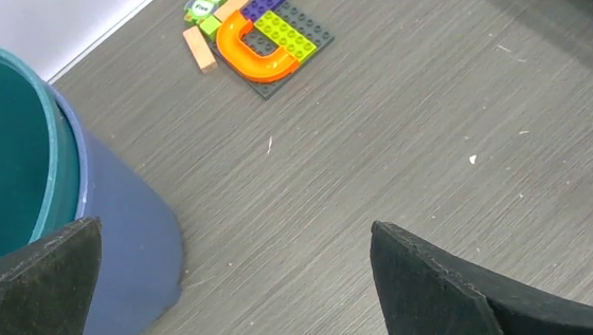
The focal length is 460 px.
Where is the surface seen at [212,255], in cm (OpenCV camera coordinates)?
(-10.4, 10.8, 55.2)

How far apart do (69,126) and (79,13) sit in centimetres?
43.1

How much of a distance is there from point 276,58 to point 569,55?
349 mm

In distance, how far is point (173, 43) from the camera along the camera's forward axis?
0.671 m

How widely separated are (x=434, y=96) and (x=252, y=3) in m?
0.282

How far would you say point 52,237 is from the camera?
11.2 centimetres

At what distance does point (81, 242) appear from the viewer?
0.123 metres

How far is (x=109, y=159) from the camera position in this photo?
0.380 meters

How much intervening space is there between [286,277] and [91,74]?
432 millimetres

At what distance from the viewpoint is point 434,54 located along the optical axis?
60.6cm

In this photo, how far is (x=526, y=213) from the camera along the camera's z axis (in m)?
0.524

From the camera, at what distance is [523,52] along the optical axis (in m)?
0.590

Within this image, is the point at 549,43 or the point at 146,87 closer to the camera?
the point at 549,43

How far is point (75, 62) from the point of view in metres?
0.687

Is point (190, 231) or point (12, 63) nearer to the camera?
point (12, 63)

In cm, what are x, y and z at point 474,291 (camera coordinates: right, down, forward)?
(3.3, 2.3, 8.9)

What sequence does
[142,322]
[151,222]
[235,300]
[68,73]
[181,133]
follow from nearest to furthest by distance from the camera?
[151,222] → [142,322] → [235,300] → [181,133] → [68,73]

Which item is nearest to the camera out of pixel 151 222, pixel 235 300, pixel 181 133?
pixel 151 222

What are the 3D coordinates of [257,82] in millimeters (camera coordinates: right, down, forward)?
(-54, -115, 621)

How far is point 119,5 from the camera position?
2.269 ft

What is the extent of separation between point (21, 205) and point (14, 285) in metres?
0.470

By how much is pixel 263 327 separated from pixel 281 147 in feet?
0.723

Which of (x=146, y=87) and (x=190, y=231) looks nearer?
(x=190, y=231)
